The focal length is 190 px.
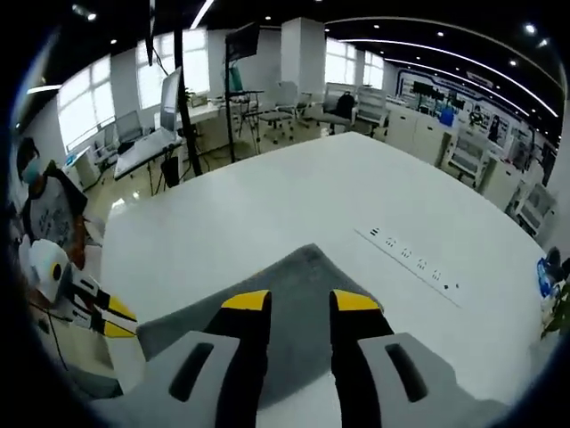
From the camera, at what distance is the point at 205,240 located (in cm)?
35.5

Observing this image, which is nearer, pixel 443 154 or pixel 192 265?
pixel 192 265

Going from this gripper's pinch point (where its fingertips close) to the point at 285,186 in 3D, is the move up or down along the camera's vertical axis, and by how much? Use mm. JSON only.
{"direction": "up", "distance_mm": 115}

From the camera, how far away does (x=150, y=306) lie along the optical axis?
8.88 inches

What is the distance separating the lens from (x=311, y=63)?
3.418 m

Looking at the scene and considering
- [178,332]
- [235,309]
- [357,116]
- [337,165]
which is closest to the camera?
[235,309]

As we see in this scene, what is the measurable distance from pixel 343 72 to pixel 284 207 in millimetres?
5714

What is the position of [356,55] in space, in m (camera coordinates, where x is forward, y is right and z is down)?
(4.156, 1.935, -4.749)

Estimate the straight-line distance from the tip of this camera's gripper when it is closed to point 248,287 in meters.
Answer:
0.189

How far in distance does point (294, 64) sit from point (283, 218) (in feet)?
13.724

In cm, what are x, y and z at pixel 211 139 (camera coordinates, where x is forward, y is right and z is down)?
(263.9, -131.2, -109.8)

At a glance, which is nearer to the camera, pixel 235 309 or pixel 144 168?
pixel 235 309

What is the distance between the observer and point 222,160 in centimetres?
242.3

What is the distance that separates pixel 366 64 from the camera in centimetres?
447.3

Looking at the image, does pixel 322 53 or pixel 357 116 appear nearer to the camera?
pixel 357 116

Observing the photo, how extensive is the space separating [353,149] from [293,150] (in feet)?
0.830

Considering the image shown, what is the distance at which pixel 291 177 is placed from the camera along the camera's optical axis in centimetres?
54.1

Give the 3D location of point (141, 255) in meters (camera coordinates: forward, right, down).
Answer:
(0.307, -0.342, 0.104)

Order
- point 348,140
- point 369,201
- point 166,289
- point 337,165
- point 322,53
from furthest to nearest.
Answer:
point 322,53
point 348,140
point 337,165
point 369,201
point 166,289

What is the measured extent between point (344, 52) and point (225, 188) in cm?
581.6

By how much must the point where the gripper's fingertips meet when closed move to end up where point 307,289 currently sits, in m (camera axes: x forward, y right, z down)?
(0.152, 0.010, 0.073)

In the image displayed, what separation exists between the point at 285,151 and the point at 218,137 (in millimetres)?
2460

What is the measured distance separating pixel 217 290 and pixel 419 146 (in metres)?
2.653

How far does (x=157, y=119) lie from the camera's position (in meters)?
1.904

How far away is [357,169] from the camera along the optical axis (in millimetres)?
594

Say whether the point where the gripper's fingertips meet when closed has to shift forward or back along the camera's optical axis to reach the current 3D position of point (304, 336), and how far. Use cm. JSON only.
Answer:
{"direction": "forward", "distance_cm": 9.2}

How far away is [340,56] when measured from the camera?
3936mm
